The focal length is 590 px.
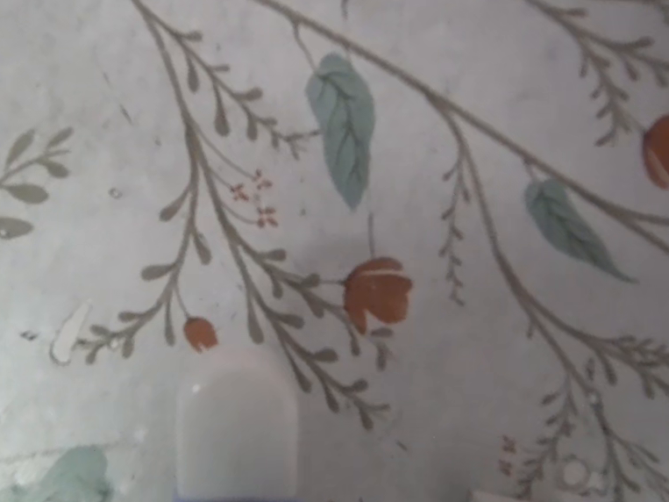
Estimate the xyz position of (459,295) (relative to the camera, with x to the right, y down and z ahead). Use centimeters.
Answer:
(2.0, 0.7, 10.5)

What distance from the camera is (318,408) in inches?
4.07

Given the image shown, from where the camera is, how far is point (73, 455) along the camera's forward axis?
0.318 ft

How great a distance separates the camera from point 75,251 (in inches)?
3.69

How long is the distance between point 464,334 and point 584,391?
2.3 centimetres

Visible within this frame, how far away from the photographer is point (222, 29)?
94mm

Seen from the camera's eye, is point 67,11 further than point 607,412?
No

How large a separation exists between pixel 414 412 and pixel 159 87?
2.66 inches

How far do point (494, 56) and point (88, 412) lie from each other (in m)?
0.089

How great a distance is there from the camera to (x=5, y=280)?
9.2cm

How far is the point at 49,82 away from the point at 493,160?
0.246 feet

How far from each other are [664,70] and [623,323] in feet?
0.130

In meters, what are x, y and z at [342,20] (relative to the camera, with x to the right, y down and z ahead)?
(0.001, -0.035, 0.098)

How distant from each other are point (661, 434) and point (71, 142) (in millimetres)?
112

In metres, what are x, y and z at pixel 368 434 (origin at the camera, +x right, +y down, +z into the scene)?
(0.005, 0.030, 0.105)

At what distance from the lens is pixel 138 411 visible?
0.098 metres

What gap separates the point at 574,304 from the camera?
0.109m

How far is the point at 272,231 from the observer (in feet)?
0.325

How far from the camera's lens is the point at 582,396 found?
11.1 cm
